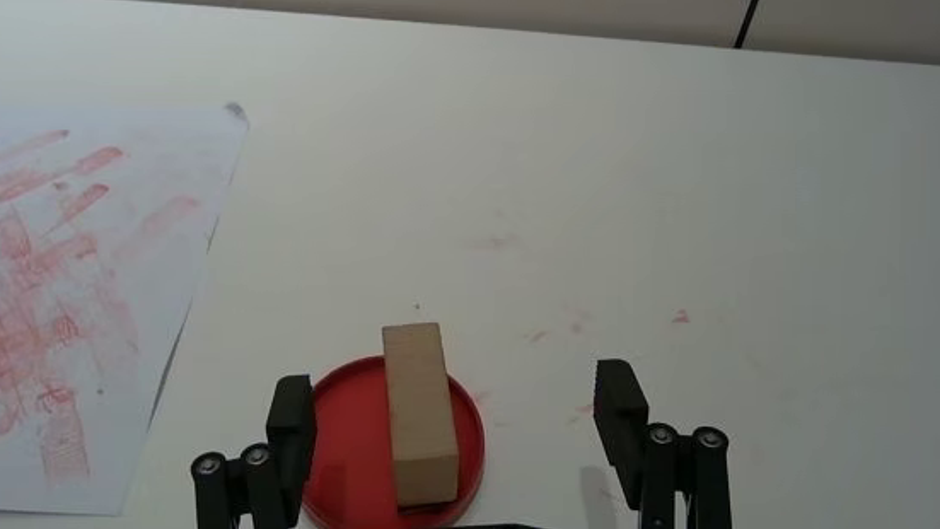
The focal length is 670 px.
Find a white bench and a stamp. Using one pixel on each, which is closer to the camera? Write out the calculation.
White bench: pixel (746, 181), depth ~ 34.6 cm
Stamp: pixel (418, 410), depth ~ 19.5 cm
Compare the depths: 19.5 < 34.6
Closer to the camera: stamp
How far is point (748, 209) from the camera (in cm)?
33.3
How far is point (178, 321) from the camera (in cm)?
26.5
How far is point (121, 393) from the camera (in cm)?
24.3
